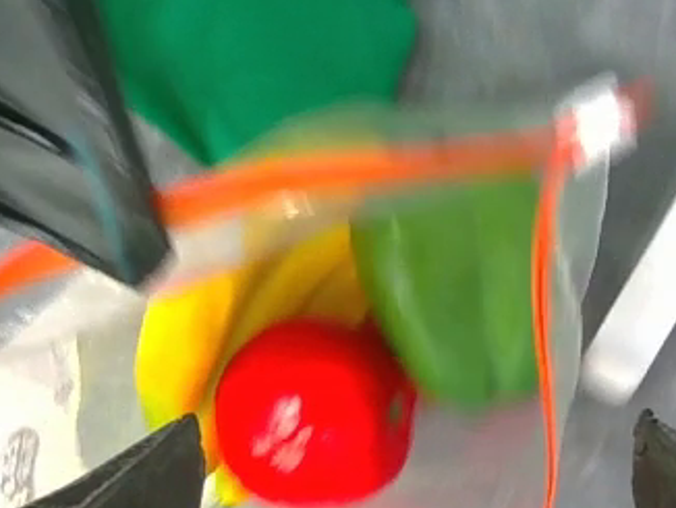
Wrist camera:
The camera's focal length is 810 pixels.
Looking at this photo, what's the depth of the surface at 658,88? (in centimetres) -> 39.9 centimetres.
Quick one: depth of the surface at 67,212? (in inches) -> 7.7 inches.
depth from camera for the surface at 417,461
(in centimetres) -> 40.0 centimetres.
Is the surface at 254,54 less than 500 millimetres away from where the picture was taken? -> Yes.
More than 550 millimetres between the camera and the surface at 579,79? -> No.
